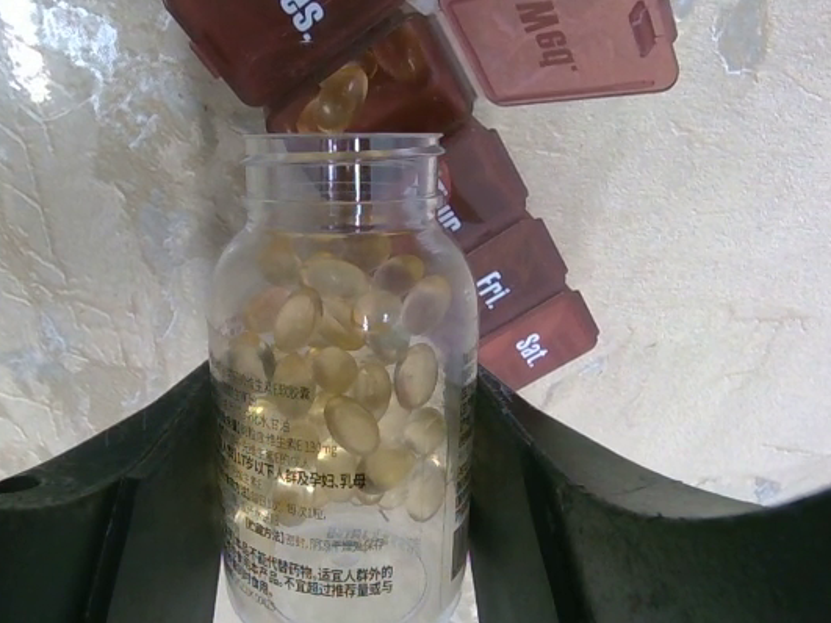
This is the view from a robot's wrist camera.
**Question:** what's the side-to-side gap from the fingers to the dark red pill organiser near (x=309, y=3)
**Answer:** left: 0.6 centimetres

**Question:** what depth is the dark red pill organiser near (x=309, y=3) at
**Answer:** approx. 11.0 centimetres

